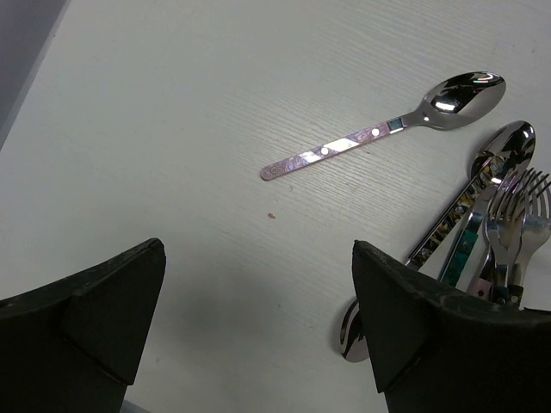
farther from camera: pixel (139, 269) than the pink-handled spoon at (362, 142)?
No.

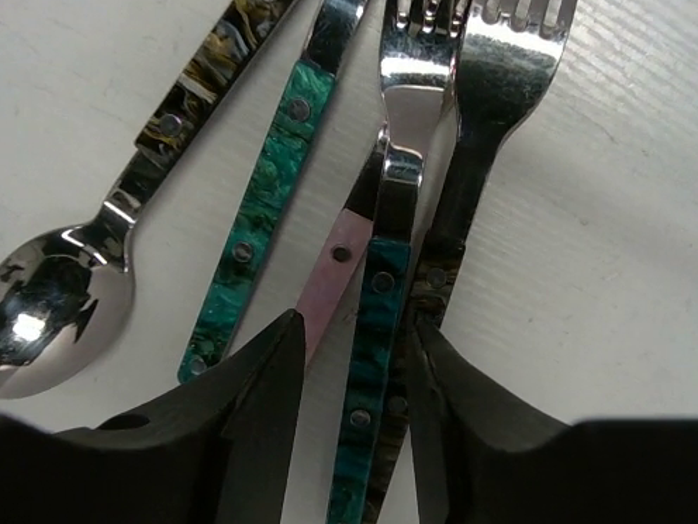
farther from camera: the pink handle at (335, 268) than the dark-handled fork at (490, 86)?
Yes.

